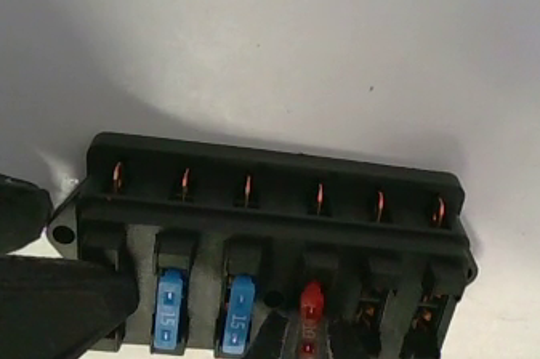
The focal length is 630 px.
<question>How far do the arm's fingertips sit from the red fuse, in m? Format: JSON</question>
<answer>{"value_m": 0.007}</answer>
